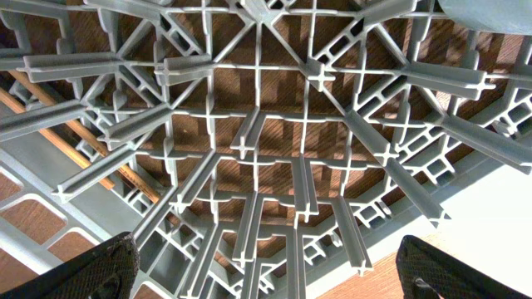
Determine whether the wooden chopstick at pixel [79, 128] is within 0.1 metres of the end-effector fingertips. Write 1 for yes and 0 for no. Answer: 0
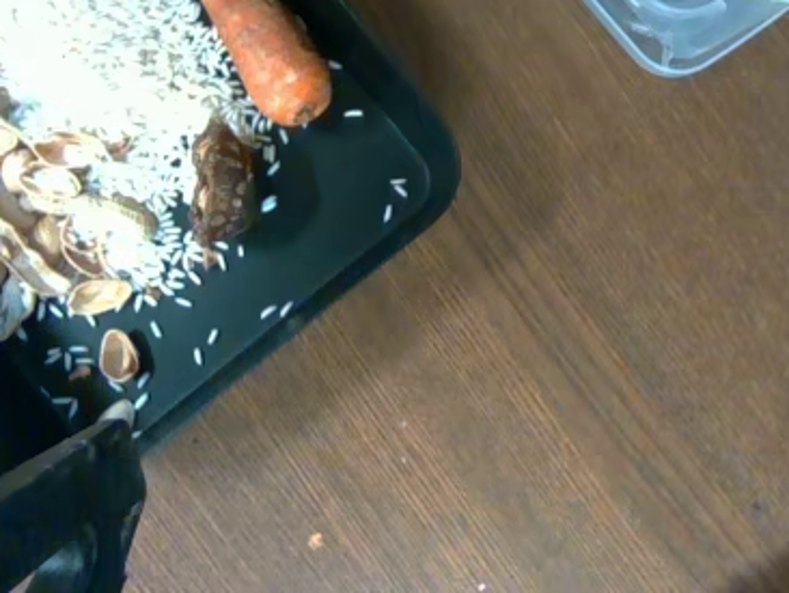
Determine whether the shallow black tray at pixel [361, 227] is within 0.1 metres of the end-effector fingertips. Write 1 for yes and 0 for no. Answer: 0
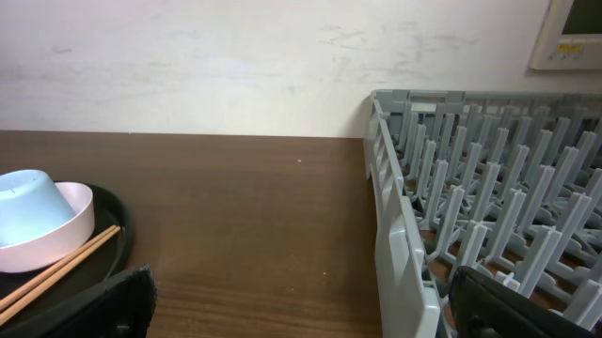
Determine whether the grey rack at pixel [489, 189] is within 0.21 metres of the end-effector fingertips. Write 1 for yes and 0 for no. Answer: 0
